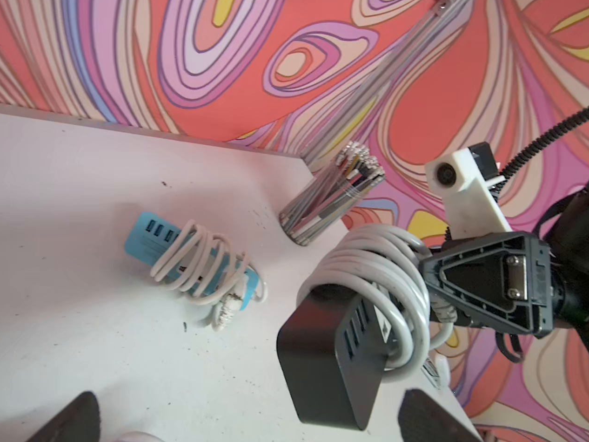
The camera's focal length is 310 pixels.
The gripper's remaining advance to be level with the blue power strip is 9.3 in.
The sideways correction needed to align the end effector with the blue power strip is 4.1 in left.
